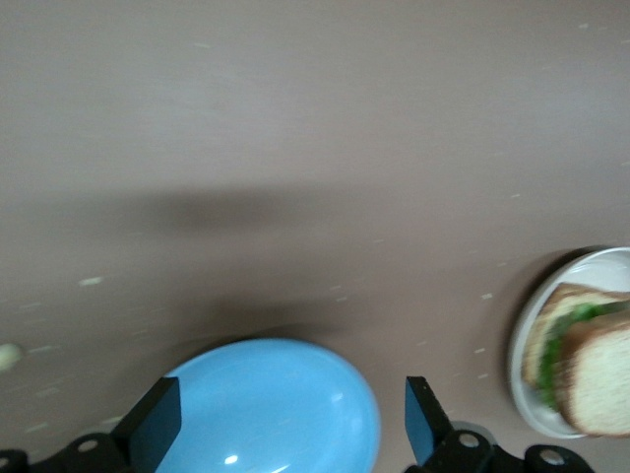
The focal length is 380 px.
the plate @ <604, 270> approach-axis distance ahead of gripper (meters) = 0.22
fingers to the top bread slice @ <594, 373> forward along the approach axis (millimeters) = 148
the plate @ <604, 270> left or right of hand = right
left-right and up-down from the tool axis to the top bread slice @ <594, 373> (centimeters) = right: 24 / down: 6
